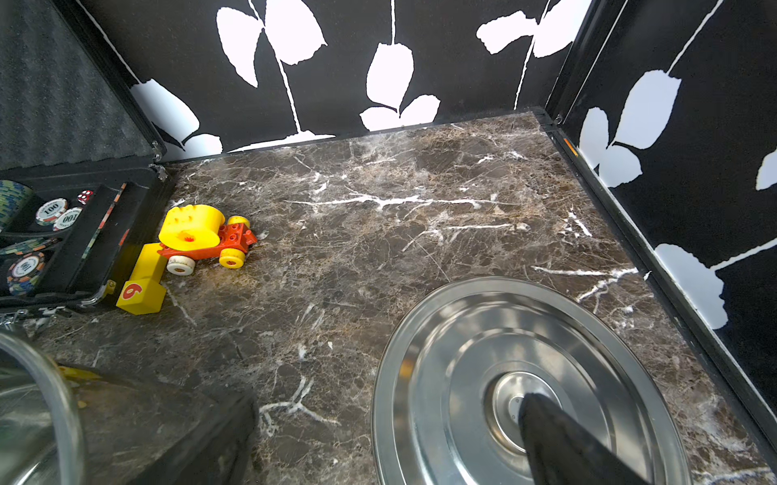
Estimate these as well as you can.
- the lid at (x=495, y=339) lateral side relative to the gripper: right
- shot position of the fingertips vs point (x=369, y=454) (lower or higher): higher
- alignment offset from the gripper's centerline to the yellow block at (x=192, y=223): 219 mm left; 24 mm down
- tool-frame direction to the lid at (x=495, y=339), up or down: down
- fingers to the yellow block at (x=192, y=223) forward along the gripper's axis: 222 mm
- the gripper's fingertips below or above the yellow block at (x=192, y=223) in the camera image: below
